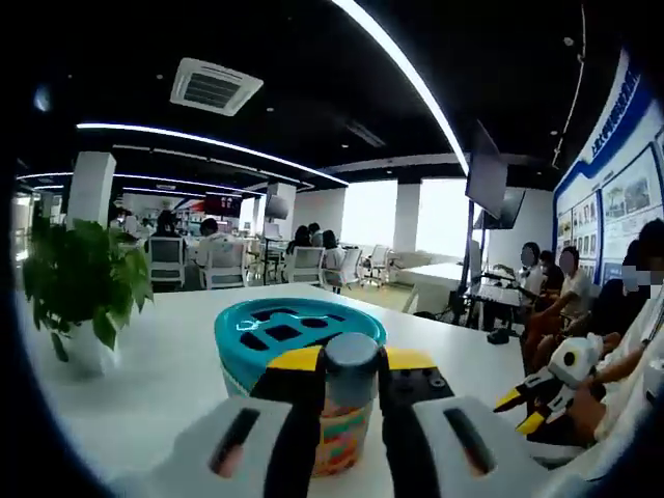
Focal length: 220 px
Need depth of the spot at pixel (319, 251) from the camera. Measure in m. 2.70
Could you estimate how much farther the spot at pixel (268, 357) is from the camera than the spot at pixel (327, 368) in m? 0.05
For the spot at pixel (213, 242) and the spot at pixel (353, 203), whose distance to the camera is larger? spot at pixel (353, 203)
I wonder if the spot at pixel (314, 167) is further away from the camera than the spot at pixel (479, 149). Yes.
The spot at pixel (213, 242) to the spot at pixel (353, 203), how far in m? 4.16
